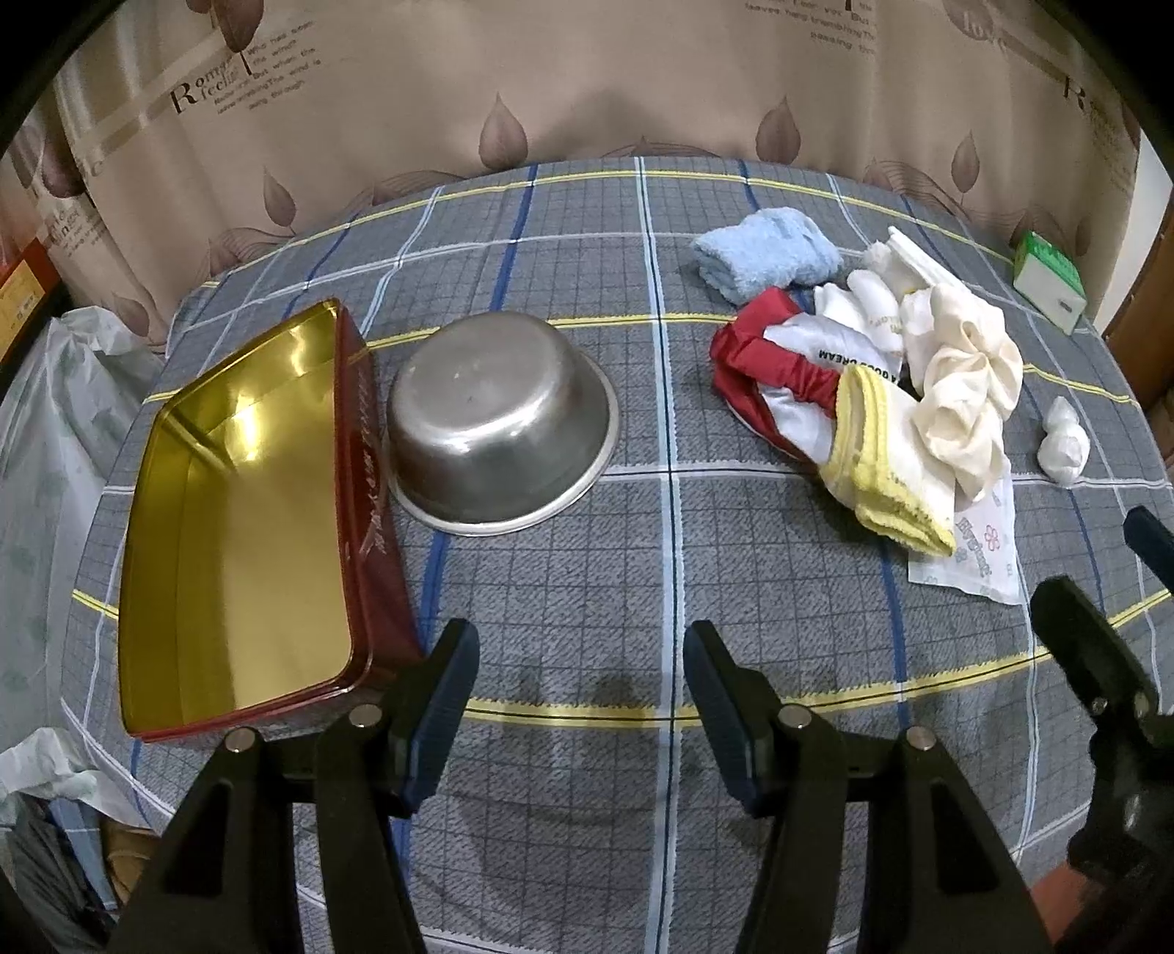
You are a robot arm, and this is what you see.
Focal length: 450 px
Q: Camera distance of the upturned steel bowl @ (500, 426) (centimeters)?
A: 18.0 centimeters
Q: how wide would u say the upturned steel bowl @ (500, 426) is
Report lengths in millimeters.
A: 112 millimeters
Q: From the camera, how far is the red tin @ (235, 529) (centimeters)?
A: 21.8 centimeters
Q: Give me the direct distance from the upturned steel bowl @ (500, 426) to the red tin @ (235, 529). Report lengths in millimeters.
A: 188 millimeters
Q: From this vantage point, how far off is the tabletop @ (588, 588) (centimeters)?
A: 18.3 centimeters
